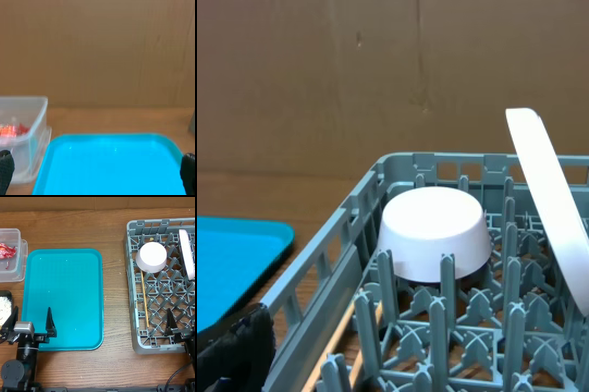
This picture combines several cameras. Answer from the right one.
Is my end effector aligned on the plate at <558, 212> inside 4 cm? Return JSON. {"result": false}
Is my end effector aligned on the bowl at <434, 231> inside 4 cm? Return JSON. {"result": false}
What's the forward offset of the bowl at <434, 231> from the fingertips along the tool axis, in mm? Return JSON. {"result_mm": 202}
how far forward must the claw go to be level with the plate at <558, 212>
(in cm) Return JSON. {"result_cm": 12.6}
